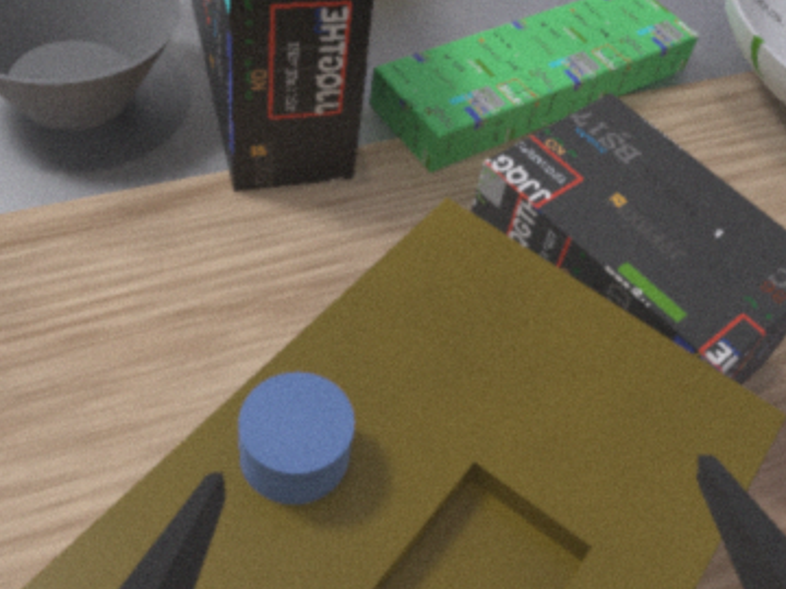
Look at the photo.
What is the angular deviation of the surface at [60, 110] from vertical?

28°

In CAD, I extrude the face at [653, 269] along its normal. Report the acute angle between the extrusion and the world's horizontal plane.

90°

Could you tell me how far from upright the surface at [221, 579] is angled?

90°

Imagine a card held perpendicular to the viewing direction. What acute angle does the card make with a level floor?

37°

